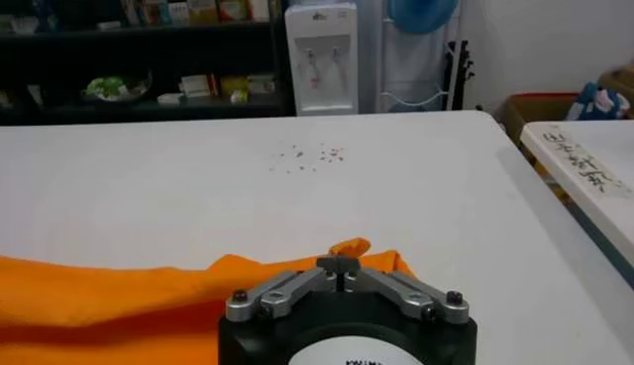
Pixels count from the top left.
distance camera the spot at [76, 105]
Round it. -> 184 cm.
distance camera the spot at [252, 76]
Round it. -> 175 cm.
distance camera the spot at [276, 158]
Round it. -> 53 cm.
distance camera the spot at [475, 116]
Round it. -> 59 cm.
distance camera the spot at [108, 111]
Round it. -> 175 cm.
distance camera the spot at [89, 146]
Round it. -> 63 cm.
